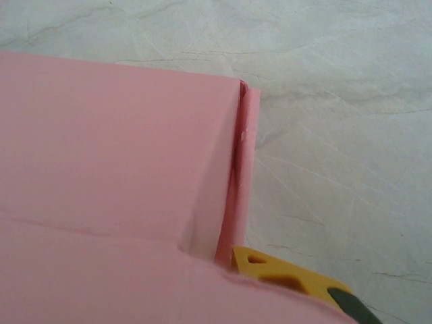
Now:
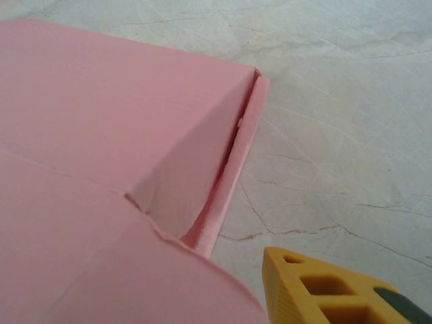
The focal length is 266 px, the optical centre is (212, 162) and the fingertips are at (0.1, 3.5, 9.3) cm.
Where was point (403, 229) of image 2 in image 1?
[421, 301]
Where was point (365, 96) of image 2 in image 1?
[373, 153]
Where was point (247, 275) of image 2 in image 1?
out of view
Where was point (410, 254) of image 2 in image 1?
out of view
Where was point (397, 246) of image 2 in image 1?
[416, 321]
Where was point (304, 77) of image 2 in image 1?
[311, 131]
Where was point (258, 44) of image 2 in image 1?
[264, 92]
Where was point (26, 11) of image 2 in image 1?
[8, 37]
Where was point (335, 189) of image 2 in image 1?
[349, 255]
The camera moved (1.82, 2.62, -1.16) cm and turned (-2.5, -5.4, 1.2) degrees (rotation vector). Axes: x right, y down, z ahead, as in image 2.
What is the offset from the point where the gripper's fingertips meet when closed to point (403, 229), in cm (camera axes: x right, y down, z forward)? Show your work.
Match in image 1: (421, 301)
Lens distortion: small
With the camera's turn undone = (421, 301) rotated by (2.5, 5.4, -1.2) degrees = (463, 293)
Disparity in y = 293 − 229 = 64 px
Pixels from centre = 293 − 162 = 131 px
Depth = (focal length × move down − pixels from centre × move ahead) / disparity = (266 × 2.62 − 131 × (-1.16)) / 64 = (696.92 − (-151.96)) / 64 = 848.88 / 64 = 13.3 cm
Right of the camera = (x − centre x) × depth / focal length = (403 − 212) × 13.3 / 266 = 9.6 cm
Down from the camera = (y − centre y) × depth / focal length = (229 − 162) × 13.3 / 266 = 3.4 cm
Offset = (right, down, depth) − fingertips = (9.6, 3.4, 13.3) − (0.1, 3.5, 9.3) = (9.5, -0.1, 4.0) cm
Would the fingertips close on that exact spot? no
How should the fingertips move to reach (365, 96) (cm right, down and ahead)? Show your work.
Match in image 1: (373, 153)
Lens distortion: small
With the camera's turn undone = (373, 153) rotated by (2.5, 5.4, -1.2) degrees = (410, 136)
Disparity in x = 410 − 365 = 45 px
Pixels from centre = 410 − 212 = 198 px
Depth = (focal length × move right − pixels from centre × move ahead) / disparity = (266 × 1.82 − 198 × (-1.16)) / 45 = (484.12 − (-229.68)) / 45 = 713.8 / 45 = 15.9 cm
Right of the camera = (x − centre x) × depth / focal length = (365 − 212) × 15.9 / 266 = 9.1 cm
Down from the camera = (y − centre y) × depth / focal length = (96 − 162) × 15.9 / 266 = -3.9 cm
Offset = (right, down, depth) − fingertips = (9.1, -3.9, 15.9) − (0.1, 3.5, 9.3) = (9.0, -7.4, 6.6) cm
Would the fingertips close on that exact spot? no
